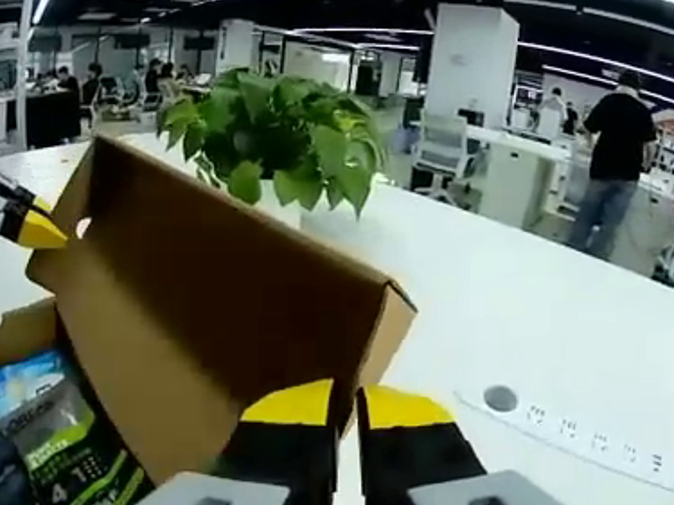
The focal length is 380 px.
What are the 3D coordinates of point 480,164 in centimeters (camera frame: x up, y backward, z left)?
(77.2, -314.3, -128.4)

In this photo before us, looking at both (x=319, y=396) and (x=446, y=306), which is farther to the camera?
(x=446, y=306)

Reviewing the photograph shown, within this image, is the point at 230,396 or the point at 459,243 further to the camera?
the point at 459,243

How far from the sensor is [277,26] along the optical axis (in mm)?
5658

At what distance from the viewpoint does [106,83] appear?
4.853m

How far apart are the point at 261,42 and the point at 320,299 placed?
6383 mm

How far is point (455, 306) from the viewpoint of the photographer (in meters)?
0.533

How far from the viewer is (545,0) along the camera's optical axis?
3603 millimetres

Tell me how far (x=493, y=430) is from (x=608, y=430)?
14.7cm

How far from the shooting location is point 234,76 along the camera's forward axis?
1.687 ft

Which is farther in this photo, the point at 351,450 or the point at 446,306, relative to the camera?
the point at 446,306

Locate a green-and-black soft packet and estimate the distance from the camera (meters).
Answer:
(67, 468), 0.174 meters

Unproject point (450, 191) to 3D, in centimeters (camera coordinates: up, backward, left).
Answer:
(53.9, -325.4, -101.4)

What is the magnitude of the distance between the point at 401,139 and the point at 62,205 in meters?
4.747

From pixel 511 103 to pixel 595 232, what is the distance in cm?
372.3

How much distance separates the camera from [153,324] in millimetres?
207

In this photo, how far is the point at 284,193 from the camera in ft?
1.703

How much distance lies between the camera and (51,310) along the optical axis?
28.2cm
